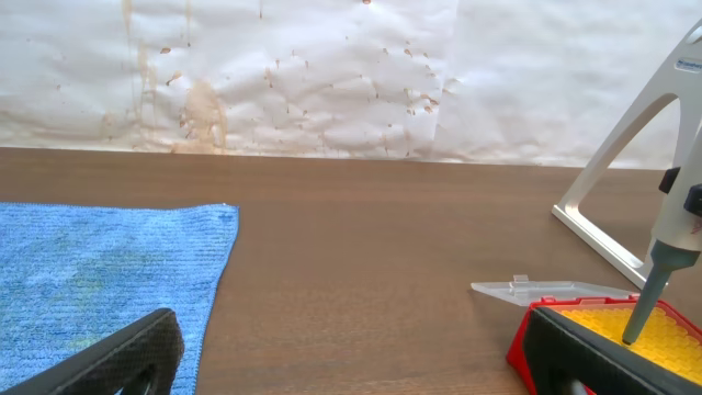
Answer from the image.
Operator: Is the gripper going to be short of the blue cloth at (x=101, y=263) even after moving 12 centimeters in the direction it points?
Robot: yes
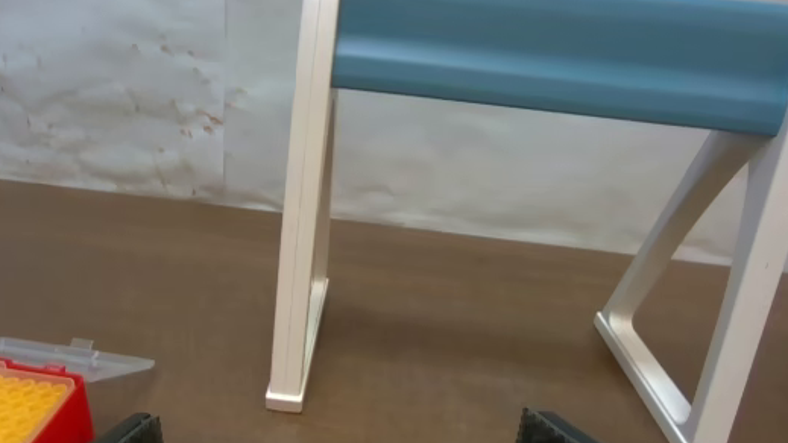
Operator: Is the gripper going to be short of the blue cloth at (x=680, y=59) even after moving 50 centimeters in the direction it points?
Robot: no
